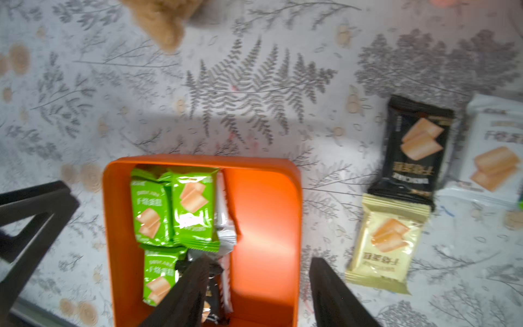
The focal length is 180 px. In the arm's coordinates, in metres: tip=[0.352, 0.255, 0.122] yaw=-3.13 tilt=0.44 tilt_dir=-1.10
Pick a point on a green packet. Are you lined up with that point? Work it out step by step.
Green packet: pixel (151, 196)
Spot straight below the gripper: (279, 207)
Error right in the image ≈ -0.131 m
Error up in the image ≈ 0.011 m
Image right, in the arm's axes = (cos(yaw), sin(yaw)) = (cos(-3.13), sin(-3.13)) = (-1.000, -0.012)
Image up, in the arm's axes = (-sin(yaw), cos(yaw)) = (0.012, -1.000)
Move = error right * image right + error up * image up = -0.131 * (-1.000, -0.012) + 0.011 * (0.012, -1.000) = (0.131, -0.009) m
New position = tip + move = (0.352, 0.255) + (0.131, -0.009) = (0.483, 0.246) m
Length of the move = sqrt(0.131^2 + (-0.009)^2) = 0.131 m
Lined up (within 0.02 m)? 0.131 >= 0.02, so no
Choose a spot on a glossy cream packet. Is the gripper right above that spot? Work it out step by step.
Glossy cream packet: pixel (395, 219)
Spot straight below the gripper: (279, 207)
Error right in the image ≈ 0.101 m
Error up in the image ≈ 0.002 m
Image right, in the arm's axes = (cos(yaw), sin(yaw)) = (cos(-3.13), sin(-3.13)) = (-1.000, -0.012)
Image up, in the arm's axes = (-sin(yaw), cos(yaw)) = (0.012, -1.000)
Move = error right * image right + error up * image up = 0.101 * (-1.000, -0.012) + 0.002 * (0.012, -1.000) = (-0.101, -0.003) m
New position = tip + move = (0.352, 0.255) + (-0.101, -0.003) = (0.251, 0.252) m
Length of the move = sqrt((-0.101)^2 + (-0.003)^2) = 0.101 m
Lined up (within 0.02 m)? 0.101 >= 0.02, so no
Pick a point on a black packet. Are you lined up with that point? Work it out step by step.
Black packet: pixel (418, 123)
Spot straight below the gripper: (279, 207)
Error right in the image ≈ 0.116 m
Error up in the image ≈ 0.079 m
Image right, in the arm's axes = (cos(yaw), sin(yaw)) = (cos(-3.13), sin(-3.13)) = (-1.000, -0.012)
Image up, in the arm's axes = (-sin(yaw), cos(yaw)) = (0.012, -1.000)
Move = error right * image right + error up * image up = 0.116 * (-1.000, -0.012) + 0.079 * (0.012, -1.000) = (-0.115, -0.080) m
New position = tip + move = (0.352, 0.255) + (-0.115, -0.080) = (0.237, 0.175) m
Length of the move = sqrt((-0.115)^2 + (-0.080)^2) = 0.140 m
Lined up (within 0.02 m)? 0.140 >= 0.02, so no
